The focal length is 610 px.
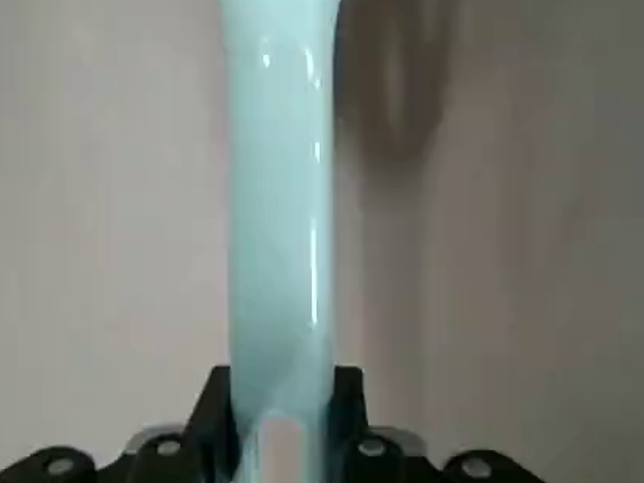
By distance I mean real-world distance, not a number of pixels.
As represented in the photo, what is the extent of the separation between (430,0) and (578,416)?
188 mm

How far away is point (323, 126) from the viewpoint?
4.95 inches

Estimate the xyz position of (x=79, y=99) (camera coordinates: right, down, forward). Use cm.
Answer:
(-9.1, -5.3, 22.3)

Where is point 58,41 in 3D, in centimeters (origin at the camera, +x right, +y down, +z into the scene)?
(-9.5, -7.2, 21.4)

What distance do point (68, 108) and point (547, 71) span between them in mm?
175

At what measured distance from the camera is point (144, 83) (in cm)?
21.9

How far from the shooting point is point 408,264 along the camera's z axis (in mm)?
244

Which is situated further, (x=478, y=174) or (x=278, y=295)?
(x=478, y=174)

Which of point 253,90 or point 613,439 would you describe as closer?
point 253,90

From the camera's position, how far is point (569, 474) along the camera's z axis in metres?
0.284

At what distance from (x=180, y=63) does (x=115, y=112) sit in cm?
3.2

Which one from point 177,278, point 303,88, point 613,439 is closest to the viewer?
point 303,88

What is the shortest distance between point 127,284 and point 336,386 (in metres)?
0.146

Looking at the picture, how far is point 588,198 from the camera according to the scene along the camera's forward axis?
0.748 feet

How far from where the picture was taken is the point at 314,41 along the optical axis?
0.395 feet

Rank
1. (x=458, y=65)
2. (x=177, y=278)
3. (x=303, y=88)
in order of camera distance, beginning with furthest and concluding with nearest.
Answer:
(x=177, y=278)
(x=458, y=65)
(x=303, y=88)

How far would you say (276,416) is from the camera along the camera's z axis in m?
0.134

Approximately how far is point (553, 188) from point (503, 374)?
8.5 cm

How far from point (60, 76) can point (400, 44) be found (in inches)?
4.90

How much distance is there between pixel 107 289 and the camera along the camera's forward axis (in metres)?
0.257

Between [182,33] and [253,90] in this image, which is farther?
[182,33]

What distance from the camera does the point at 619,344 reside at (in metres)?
0.254

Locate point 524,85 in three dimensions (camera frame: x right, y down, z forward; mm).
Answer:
(71, -55, 211)
